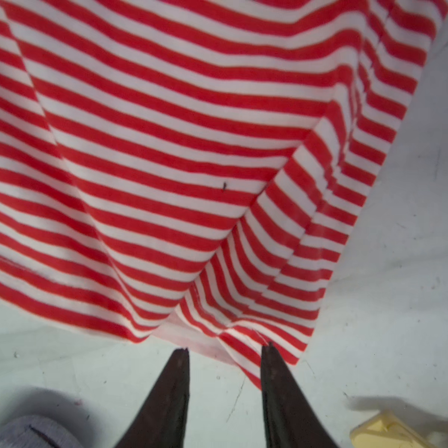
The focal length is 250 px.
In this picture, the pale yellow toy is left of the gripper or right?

right

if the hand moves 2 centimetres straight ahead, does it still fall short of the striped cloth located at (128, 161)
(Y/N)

Y.

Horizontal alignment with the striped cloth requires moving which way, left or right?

left

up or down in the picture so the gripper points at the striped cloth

up

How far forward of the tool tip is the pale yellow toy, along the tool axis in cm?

1.7

